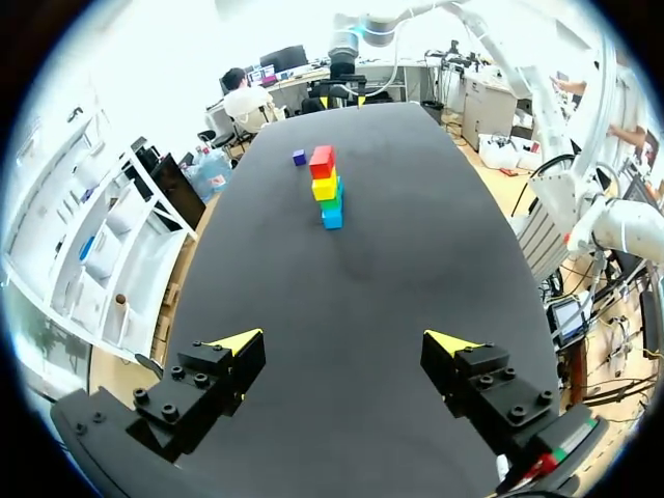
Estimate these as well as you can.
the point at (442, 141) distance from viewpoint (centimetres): 52.7
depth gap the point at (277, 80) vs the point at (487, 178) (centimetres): 49.2
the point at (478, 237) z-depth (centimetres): 33.5
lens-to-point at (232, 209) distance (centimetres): 49.6
